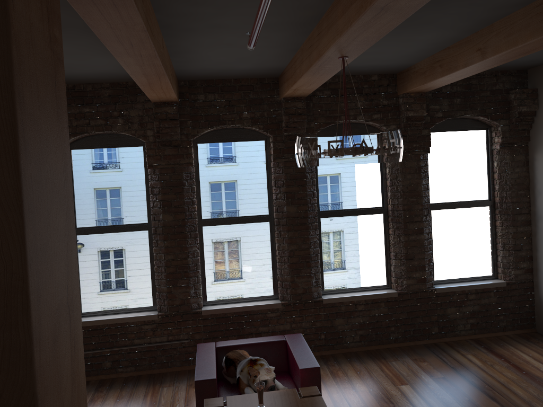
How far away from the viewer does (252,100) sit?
18.2 ft

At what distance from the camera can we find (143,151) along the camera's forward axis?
561 centimetres

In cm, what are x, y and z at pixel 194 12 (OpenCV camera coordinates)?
(-52, -114, 316)

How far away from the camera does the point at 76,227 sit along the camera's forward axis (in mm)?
5541

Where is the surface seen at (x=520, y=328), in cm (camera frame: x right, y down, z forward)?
(324, 190, 610)

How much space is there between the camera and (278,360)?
183 inches

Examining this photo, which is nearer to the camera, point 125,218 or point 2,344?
point 2,344

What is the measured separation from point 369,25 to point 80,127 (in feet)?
12.3

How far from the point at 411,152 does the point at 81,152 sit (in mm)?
3989

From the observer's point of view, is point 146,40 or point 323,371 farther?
point 323,371

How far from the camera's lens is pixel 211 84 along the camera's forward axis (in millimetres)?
5474

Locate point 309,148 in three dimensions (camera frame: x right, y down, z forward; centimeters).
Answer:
(27, -24, 332)

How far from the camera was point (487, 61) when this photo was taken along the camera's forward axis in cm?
399

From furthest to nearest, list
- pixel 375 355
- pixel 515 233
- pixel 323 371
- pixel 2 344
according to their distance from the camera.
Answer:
pixel 515 233, pixel 375 355, pixel 323 371, pixel 2 344

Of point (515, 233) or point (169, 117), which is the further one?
point (515, 233)

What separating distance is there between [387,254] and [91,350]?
3744 mm

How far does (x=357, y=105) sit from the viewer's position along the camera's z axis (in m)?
5.71

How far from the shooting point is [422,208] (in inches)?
232

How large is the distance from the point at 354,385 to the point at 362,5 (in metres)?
3.91

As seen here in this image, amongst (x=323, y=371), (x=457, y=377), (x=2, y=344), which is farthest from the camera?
(x=323, y=371)

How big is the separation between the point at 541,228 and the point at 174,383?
4.82 m

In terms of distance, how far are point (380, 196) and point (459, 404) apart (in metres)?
2.51

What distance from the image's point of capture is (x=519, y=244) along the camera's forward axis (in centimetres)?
608
